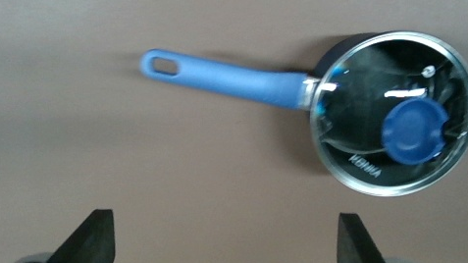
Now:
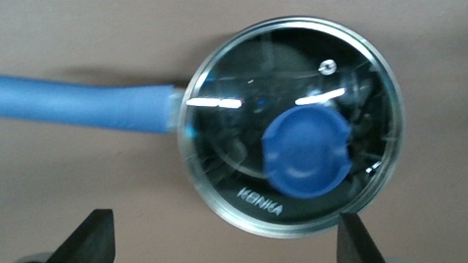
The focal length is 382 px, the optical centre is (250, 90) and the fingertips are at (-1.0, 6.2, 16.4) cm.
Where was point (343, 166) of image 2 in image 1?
[439, 144]
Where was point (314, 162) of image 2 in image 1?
[416, 139]
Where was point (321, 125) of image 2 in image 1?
[425, 113]
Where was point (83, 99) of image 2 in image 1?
[248, 79]
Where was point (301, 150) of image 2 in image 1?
[408, 130]
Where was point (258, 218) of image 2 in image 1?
[361, 179]
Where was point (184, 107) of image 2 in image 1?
[319, 91]
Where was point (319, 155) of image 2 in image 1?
[420, 134]
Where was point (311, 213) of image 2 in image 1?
[401, 178]
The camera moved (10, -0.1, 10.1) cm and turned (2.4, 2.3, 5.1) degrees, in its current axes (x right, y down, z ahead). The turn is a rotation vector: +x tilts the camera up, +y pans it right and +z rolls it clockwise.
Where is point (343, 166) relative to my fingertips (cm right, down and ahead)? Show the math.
In image 1: (439, 144)
Lens distortion: small
With the camera's turn undone = (439, 144) rotated by (-2.4, -2.3, -5.1) degrees = (426, 143)
Parallax in x = 426 − 343 = 83 px
Pixels from centre = 426 − 250 = 176 px
Depth = (focal length × move right − pixels from centre × move ahead) / parallax = (382 × 10 − 176 × 10.1) / 83 = (3820 − 1777.6) / 83 = 2042.4 / 83 = 24.6 cm
Right of the camera = (x − centre x) × depth / focal length = (343 − 250) × 24.6 / 382 = 6.0 cm
Down from the camera = (y − centre y) × depth / focal length = (166 − 90) × 24.6 / 382 = 4.9 cm
From the fingertips = (right, down, depth) − fingertips = (6.0, 4.9, 24.6) − (-1.0, 6.2, 16.4) = (7.0, -1.3, 8.2) cm
Between the fingers? no
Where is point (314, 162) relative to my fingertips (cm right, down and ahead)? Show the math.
In image 1: (416, 139)
Lens distortion: small
With the camera's turn undone = (416, 139) rotated by (-2.4, -2.3, -5.1) degrees = (403, 140)
Parallax in x = 403 − 314 = 89 px
Pixels from centre = 403 − 250 = 153 px
Depth = (focal length × move right − pixels from centre × move ahead) / parallax = (382 × 10 − 153 × 10.1) / 89 = (3820 − 1545.3) / 89 = 2274.7 / 89 = 25.6 cm
Right of the camera = (x − centre x) × depth / focal length = (314 − 250) × 25.6 / 382 = 4.3 cm
Down from the camera = (y − centre y) × depth / focal length = (162 − 90) × 25.6 / 382 = 4.8 cm
From the fingertips = (right, down, depth) − fingertips = (4.3, 4.8, 25.6) − (-1.0, 6.2, 16.4) = (5.3, -1.4, 9.2) cm
Between the fingers? no
